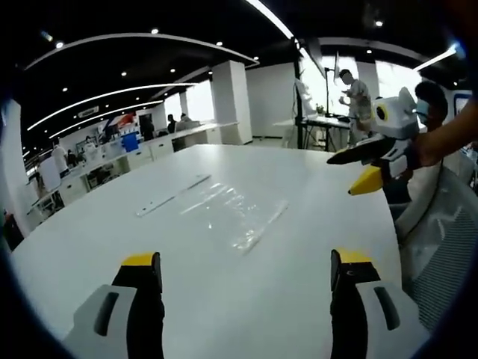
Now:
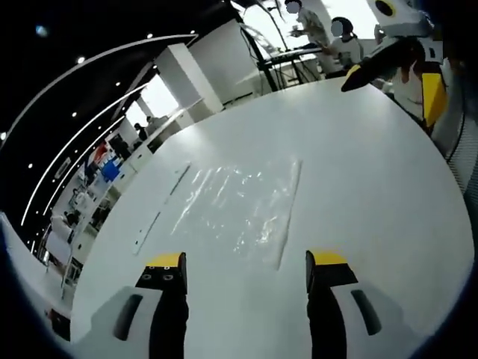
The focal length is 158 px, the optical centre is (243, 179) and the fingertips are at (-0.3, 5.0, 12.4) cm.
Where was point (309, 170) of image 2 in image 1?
[291, 213]
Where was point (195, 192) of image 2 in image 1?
[209, 196]
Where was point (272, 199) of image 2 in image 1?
[257, 219]
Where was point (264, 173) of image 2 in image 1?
[260, 203]
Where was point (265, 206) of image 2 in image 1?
[251, 221]
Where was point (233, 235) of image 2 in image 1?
[223, 230]
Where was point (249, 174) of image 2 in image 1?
[248, 200]
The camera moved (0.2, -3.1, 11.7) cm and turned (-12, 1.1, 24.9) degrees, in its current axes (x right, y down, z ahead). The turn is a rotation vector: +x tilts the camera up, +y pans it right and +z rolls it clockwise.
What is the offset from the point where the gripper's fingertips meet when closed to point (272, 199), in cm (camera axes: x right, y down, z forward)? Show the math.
Same point in image 1: (257, 219)
Lens distortion: small
Corrected for the turn = (257, 219) rotated by (12, -1.1, -24.9) degrees = (262, 177)
Parallax in y = 177 - 199 = -22 px
Pixels from centre = 177 - 179 = -2 px
Depth = (focal length * move down - pixels from centre * move ahead) / parallax = (158 * (-3.1) - (-2) * 11.7) / (-22) = (-489.8 - (-23.4)) / (-22) = -466.4 / (-22) = 21.2 cm
Right of the camera = (x - centre x) * depth / focal length = (272 - 243) * 21.2 / 158 = 3.9 cm
Down from the camera = (y - centre y) * depth / focal length = (199 - 179) * 21.2 / 158 = 2.7 cm
From the fingertips = (right, down, depth) - fingertips = (3.9, 2.7, 21.2) - (-0.3, 5.0, 12.4) = (4.2, -2.3, 8.8) cm
Would closing now pinch that exact spot? no
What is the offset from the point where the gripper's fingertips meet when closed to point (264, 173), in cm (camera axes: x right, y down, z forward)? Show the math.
Same point in image 1: (260, 203)
Lens distortion: too large to triangulate
Depth by eye ≈ 26.6 cm
Right of the camera ≈ 3.7 cm
Down from the camera ≈ -1.0 cm
From the fingertips = (right, down, depth) - fingertips = (3.7, -1.0, 26.6) - (-0.3, 5.0, 12.4) = (4.0, -6.0, 14.2) cm
Would closing now pinch that exact spot? no
